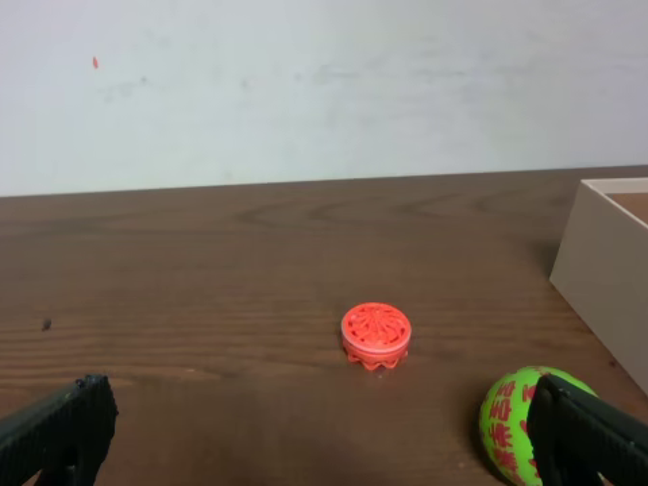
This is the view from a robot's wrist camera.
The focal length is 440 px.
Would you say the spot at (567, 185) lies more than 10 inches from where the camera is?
Yes
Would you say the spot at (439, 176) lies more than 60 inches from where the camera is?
No
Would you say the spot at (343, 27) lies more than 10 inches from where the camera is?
Yes
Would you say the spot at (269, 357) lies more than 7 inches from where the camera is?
Yes
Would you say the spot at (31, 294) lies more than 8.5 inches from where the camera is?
Yes
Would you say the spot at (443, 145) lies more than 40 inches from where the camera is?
No
